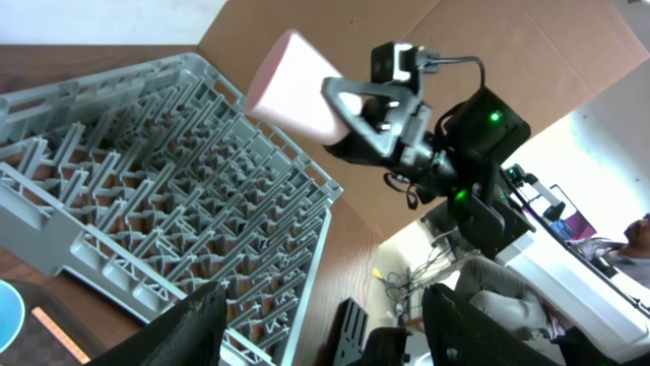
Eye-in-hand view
The small light-blue cup at (12, 305) is located 322 mm from the end effector's fingertips.
